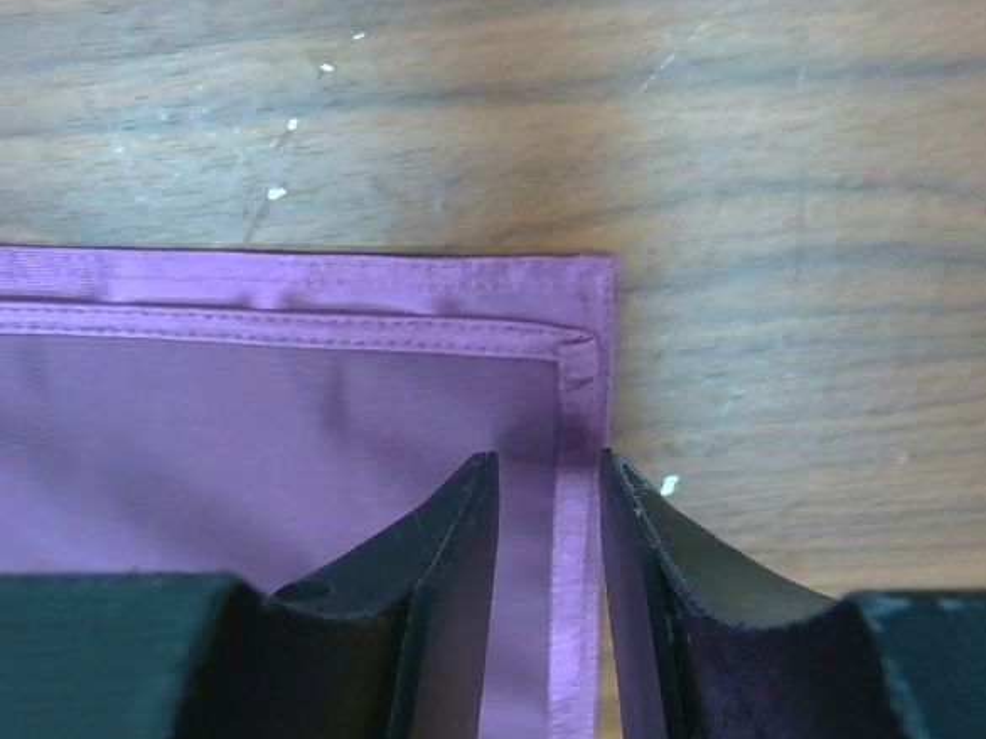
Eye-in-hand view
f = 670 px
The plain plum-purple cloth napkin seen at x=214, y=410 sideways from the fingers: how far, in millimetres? left: 76
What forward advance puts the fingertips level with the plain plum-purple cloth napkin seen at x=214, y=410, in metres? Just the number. 0.011
